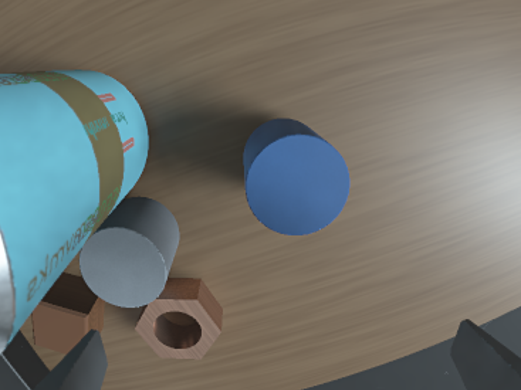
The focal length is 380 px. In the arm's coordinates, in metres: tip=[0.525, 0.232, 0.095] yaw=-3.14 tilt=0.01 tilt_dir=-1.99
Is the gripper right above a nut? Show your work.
Nut: at (182, 335)
Spot straight below the gripper: (268, 230)
Error right in the picture ≈ -0.046 m
Error up in the picture ≈ -0.058 m
Picture right, in the arm's axes = (cos(yaw), sin(yaw)) = (cos(-3.14), sin(-3.14)) = (-1.000, -0.002)
Picture up, in the arm's axes = (-sin(yaw), cos(yaw)) = (0.002, -1.000)
Move = error right * picture right + error up * picture up = -0.046 * (-1.000, -0.002) + (-0.058) * (0.002, -1.000) = (0.046, 0.058) m
Target = tip + move = (0.525, 0.232) + (0.046, 0.058) = (0.571, 0.290) m
Length of the move = sqrt(0.046^2 + 0.058^2) = 0.074 m
Lined up (within 0.02 m)? 0.074 >= 0.02, so no
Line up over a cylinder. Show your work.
Cylinder: at (294, 177)
Spot straight below the gripper: (268, 230)
Error right in the picture ≈ 0.004 m
Error up in the picture ≈ 0.040 m
Picture right, in the arm's axes = (cos(yaw), sin(yaw)) = (cos(-3.14), sin(-3.14)) = (-1.000, -0.002)
Picture up, in the arm's axes = (-sin(yaw), cos(yaw)) = (0.002, -1.000)
Move = error right * picture right + error up * picture up = 0.004 * (-1.000, -0.002) + 0.040 * (0.002, -1.000) = (-0.004, -0.040) m
Target = tip + move = (0.525, 0.232) + (-0.004, -0.040) = (0.521, 0.192) m
Length of the move = sqrt((-0.004)^2 + (-0.040)^2) = 0.040 m
Already lined up (within 0.02 m)? 0.040 >= 0.02, so no
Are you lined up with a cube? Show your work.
Cube: at (67, 314)
Spot straight below the gripper: (268, 230)
Error right in the picture ≈ -0.097 m
Error up in the picture ≈ -0.030 m
Picture right, in the arm's axes = (cos(yaw), sin(yaw)) = (cos(-3.14), sin(-3.14)) = (-1.000, -0.002)
Picture up, in the arm's axes = (-sin(yaw), cos(yaw)) = (0.002, -1.000)
Move = error right * picture right + error up * picture up = -0.097 * (-1.000, -0.002) + (-0.030) * (0.002, -1.000) = (0.097, 0.030) m
Target = tip + move = (0.525, 0.232) + (0.097, 0.030) = (0.622, 0.262) m
Length of the move = sqrt(0.097^2 + 0.030^2) = 0.102 m
Lined up (within 0.02 m)? 0.102 >= 0.02, so no
